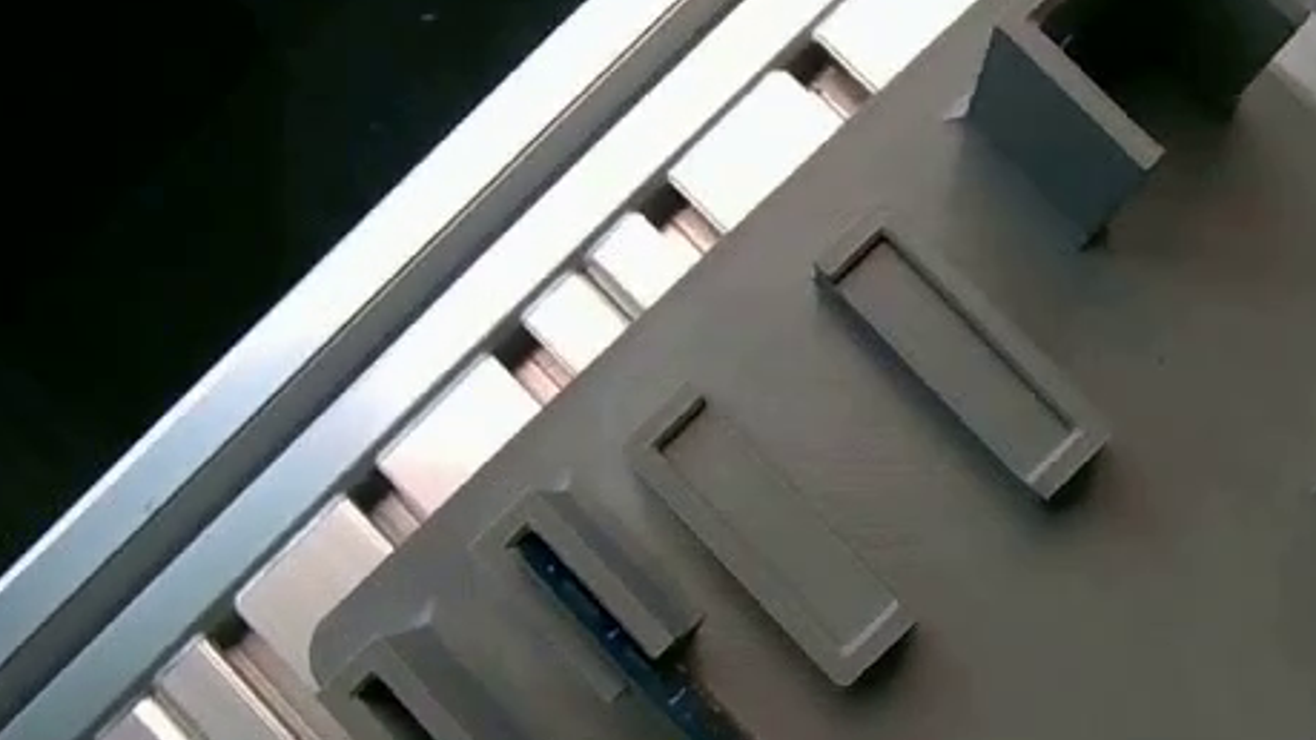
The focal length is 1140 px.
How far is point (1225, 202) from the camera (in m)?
0.21
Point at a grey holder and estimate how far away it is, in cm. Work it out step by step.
Location: (941, 331)
Endpoints: (848, 236), (1081, 469)
Span in the image = sqrt((1081 - 848)^2 + (469 - 236)^2) = 330 px
Real span: about 5.7 cm
Distance = focal length * real span / span in the image = 1140 * 5.7 / 330 = 19.7 cm
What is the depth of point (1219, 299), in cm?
20.5
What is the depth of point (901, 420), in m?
0.21
